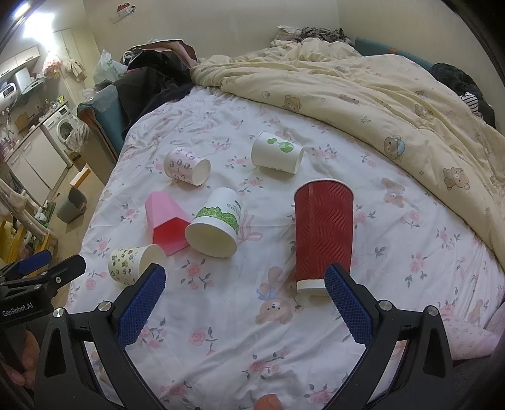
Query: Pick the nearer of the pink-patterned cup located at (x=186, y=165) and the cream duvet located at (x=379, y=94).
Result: It looks like the pink-patterned cup is nearer.
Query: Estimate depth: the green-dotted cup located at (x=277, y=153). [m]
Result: 0.32 metres, roughly.
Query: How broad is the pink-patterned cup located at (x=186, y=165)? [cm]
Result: Just about 6 centimetres.
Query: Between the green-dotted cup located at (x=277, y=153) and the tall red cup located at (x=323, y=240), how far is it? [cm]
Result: Straight line: 18 centimetres.
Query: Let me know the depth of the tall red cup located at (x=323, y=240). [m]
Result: Around 0.20 metres.
